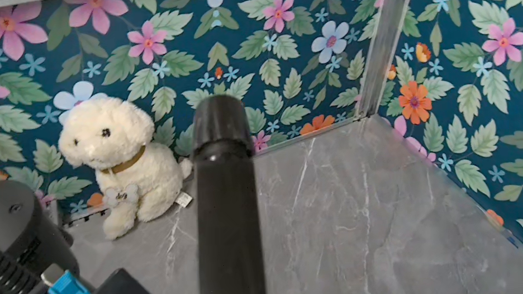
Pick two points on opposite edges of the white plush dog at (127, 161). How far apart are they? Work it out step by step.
True span ≈ 22.4 cm
Endpoints: (93, 98), (157, 216)
Span in the image = √((157 − 93)² + (216 − 98)²) = 134 px
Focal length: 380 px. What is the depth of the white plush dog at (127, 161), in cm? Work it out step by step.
Depth = focal length × true span / span in the image = 380 × 22.4 / 134 = 63.5 cm
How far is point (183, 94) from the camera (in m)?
0.70
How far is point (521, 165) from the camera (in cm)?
61.9
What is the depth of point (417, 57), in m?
0.76
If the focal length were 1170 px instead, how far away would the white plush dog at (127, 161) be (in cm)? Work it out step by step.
Depth = focal length × true span / span in the image = 1170 × 22.4 / 134 = 195.6 cm
